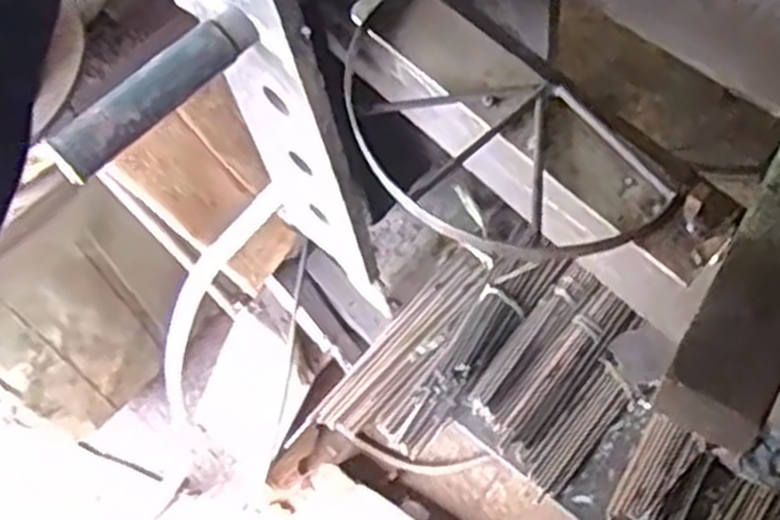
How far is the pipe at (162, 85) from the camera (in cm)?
59.9
